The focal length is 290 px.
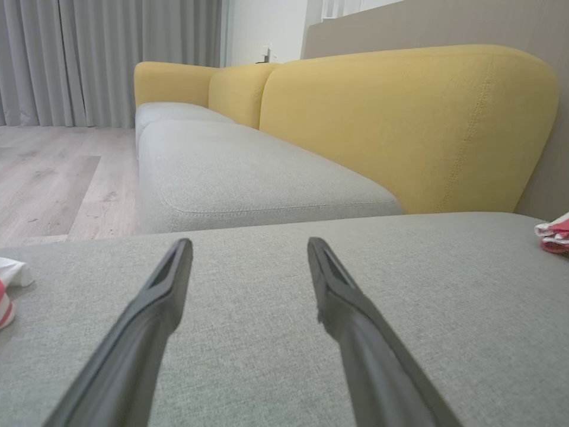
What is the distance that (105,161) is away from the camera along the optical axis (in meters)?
1.86

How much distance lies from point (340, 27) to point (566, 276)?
147.8 cm

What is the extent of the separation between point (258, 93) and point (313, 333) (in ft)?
5.17

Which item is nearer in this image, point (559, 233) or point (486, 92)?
point (559, 233)

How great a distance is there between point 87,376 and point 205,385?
0.11m

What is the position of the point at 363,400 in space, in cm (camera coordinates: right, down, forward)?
(1.7, 4.1, 6.3)

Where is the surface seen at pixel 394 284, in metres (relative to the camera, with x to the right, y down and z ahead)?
(0.096, 0.063, 0.264)

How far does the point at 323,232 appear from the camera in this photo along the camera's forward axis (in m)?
0.36

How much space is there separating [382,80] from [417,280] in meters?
0.70

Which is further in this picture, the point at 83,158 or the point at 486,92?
the point at 83,158

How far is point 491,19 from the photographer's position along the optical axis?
0.87 metres

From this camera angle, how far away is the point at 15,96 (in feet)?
8.44

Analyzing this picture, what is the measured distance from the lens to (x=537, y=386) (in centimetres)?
18.4

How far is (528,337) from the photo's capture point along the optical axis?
224mm

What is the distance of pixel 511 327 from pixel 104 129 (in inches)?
141.07

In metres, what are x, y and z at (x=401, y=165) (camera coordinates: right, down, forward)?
(0.289, -0.120, 0.762)

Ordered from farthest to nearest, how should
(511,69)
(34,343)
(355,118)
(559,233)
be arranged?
1. (355,118)
2. (511,69)
3. (559,233)
4. (34,343)

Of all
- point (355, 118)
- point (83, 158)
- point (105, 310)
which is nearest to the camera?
point (105, 310)

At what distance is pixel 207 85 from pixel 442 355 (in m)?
2.76

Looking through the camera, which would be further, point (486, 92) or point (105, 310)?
point (486, 92)

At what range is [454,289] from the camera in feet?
0.88

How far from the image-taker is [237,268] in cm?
25.6

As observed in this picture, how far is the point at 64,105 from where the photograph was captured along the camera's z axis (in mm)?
2803
